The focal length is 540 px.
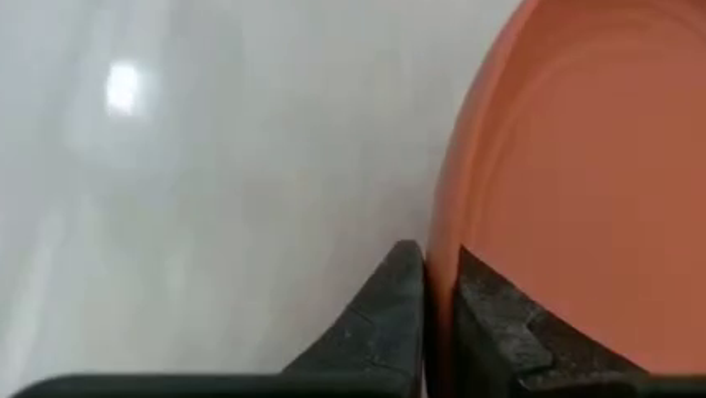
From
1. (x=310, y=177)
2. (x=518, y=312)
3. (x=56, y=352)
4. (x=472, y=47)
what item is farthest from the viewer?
(x=472, y=47)

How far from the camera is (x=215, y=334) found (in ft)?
0.489

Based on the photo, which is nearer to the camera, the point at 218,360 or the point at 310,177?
the point at 218,360

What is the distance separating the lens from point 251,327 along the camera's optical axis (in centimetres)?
15.3

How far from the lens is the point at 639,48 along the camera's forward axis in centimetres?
16.0

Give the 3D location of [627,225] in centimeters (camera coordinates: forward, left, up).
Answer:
(15.4, -8.2, -0.8)

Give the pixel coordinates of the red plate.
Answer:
(654, 161)

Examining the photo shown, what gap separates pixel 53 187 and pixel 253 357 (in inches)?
2.84

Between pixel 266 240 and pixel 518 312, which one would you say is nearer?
pixel 518 312

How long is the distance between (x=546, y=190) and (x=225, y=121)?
0.334ft

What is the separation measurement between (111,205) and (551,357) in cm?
13.0

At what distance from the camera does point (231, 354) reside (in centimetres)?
14.8

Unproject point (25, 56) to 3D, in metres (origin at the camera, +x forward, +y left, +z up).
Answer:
(0.161, 0.097, 0.042)

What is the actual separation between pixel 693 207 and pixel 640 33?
59 mm

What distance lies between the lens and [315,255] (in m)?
0.168

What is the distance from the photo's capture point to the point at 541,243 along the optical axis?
0.138 meters

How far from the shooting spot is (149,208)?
0.156 meters

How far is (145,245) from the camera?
152 mm
